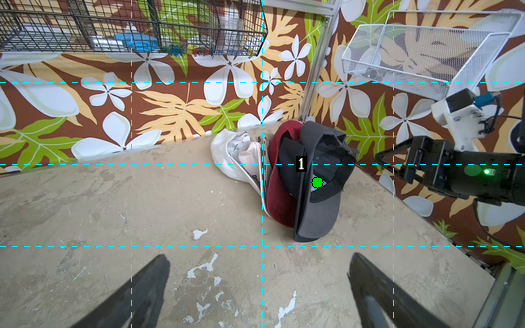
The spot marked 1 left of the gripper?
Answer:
no
